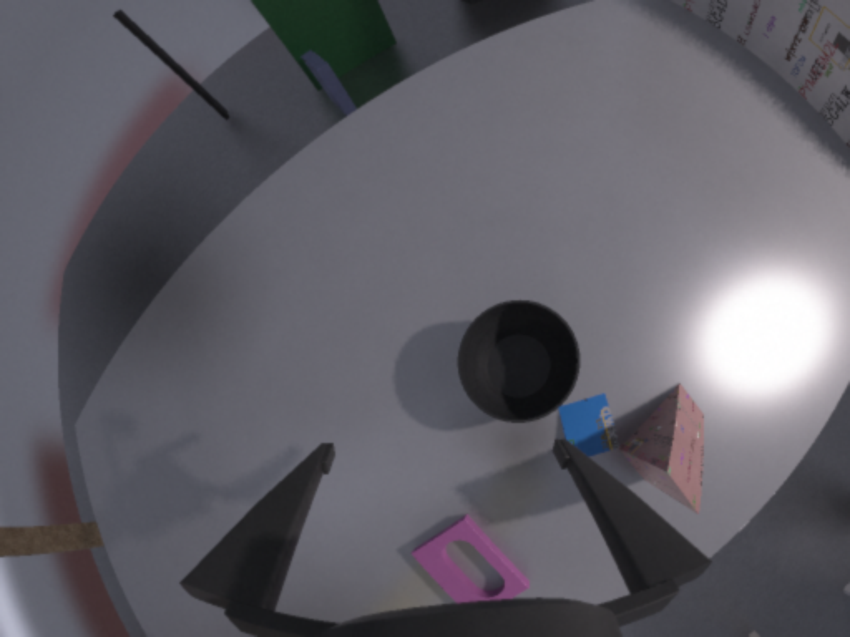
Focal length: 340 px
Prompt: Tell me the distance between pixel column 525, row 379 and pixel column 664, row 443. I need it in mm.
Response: 146

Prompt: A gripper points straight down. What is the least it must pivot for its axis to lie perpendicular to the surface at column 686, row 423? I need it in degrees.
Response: 52

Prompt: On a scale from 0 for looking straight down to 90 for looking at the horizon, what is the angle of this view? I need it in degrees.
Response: 21

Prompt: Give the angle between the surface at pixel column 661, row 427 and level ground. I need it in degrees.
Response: 90

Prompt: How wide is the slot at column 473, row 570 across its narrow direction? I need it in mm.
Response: 36

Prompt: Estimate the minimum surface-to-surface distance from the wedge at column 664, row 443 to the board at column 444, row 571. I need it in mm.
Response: 155

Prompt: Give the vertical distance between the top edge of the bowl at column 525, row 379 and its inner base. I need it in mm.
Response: 48

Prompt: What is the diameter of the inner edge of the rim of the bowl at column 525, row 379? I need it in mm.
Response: 99

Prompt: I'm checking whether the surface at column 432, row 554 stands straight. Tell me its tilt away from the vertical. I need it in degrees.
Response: 89

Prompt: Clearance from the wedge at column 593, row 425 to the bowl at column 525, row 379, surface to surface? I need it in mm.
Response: 20

